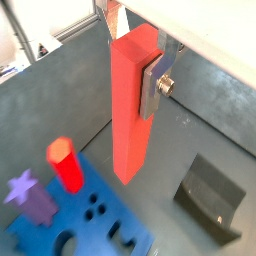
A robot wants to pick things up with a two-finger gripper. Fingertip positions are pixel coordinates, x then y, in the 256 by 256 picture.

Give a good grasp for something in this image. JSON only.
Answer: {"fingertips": [[48, 174], [79, 150]]}

